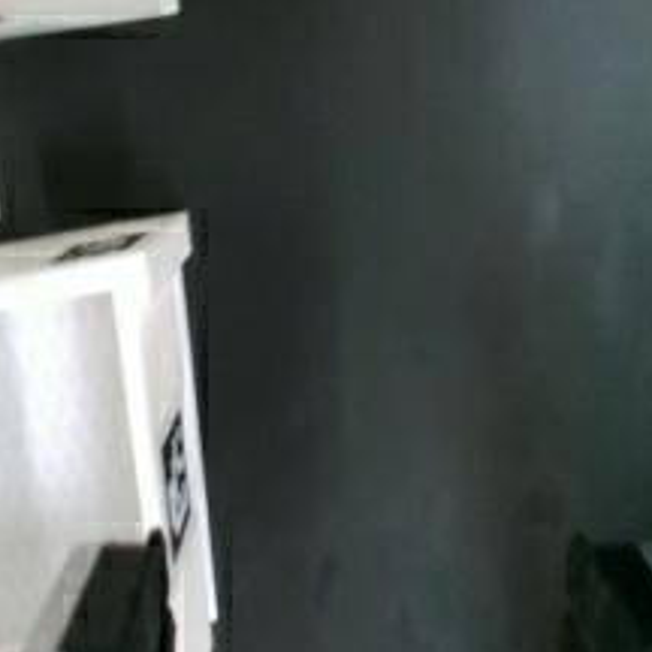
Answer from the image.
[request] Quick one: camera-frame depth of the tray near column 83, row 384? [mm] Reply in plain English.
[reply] The estimated depth of the tray near column 83, row 384 from the camera is 160 mm.
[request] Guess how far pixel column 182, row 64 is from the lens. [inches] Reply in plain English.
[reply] From where the picture was taken, pixel column 182, row 64 is about 5.9 in away.
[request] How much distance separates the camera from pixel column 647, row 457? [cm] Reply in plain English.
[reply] From the lens, pixel column 647, row 457 is about 17.5 cm away.
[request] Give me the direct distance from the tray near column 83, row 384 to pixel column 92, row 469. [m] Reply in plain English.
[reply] The direct distance between the tray near column 83, row 384 and pixel column 92, row 469 works out to 0.017 m.
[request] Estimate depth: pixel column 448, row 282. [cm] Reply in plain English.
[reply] From the lens, pixel column 448, row 282 is about 16.3 cm away.
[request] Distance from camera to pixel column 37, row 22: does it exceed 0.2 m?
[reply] Nope
